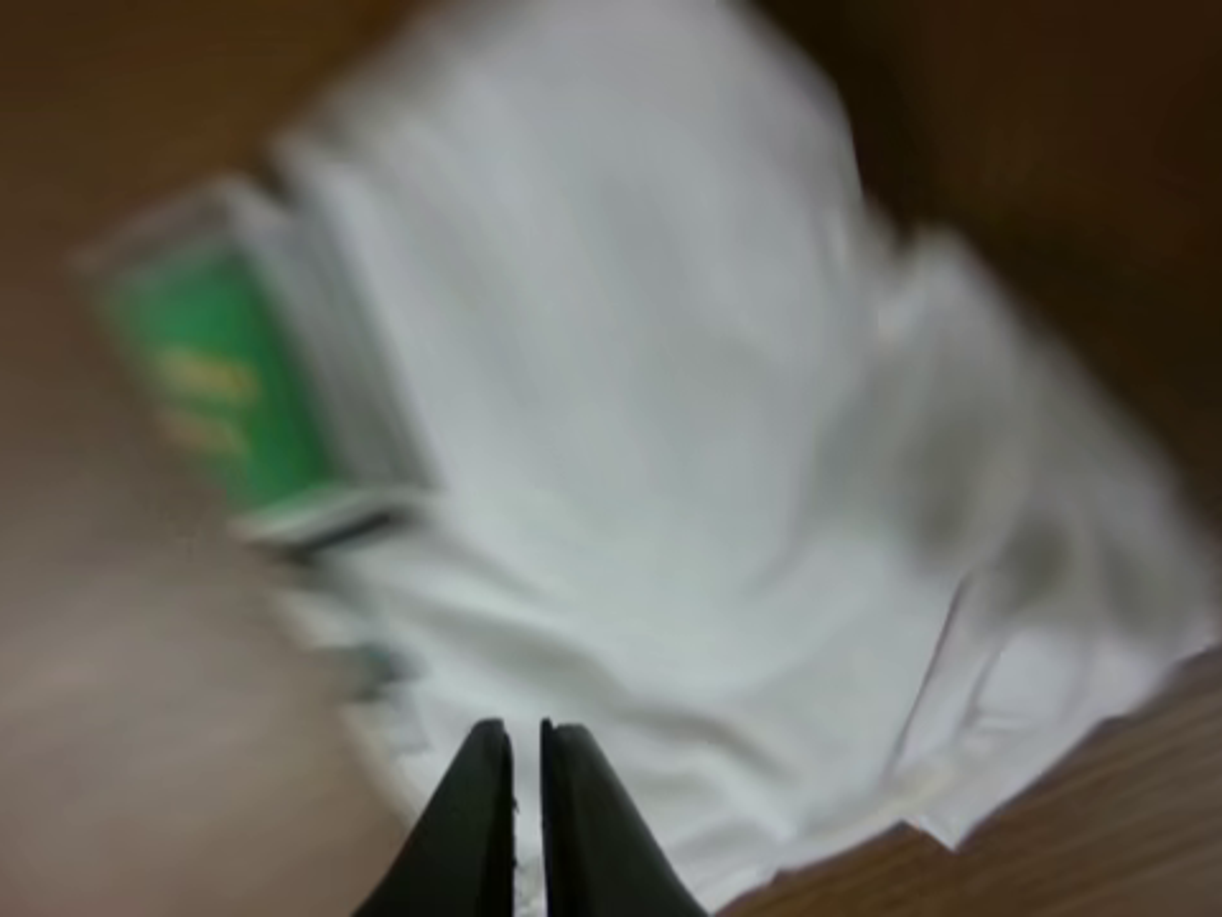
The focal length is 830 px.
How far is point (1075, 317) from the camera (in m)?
0.161
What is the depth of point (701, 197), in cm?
16.6
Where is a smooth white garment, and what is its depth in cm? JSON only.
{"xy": [810, 551], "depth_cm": 17.2}
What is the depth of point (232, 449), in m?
0.193
